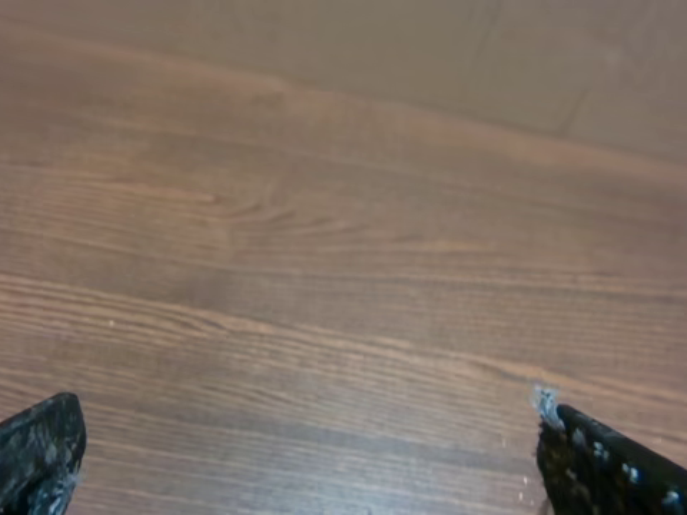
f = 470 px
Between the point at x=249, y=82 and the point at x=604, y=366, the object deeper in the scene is the point at x=249, y=82.
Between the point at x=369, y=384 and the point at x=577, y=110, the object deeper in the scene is the point at x=577, y=110.
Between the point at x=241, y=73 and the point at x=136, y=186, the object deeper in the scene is the point at x=241, y=73.
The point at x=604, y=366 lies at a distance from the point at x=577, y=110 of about fifteen inches.
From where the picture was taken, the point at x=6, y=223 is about thirteen inches away.
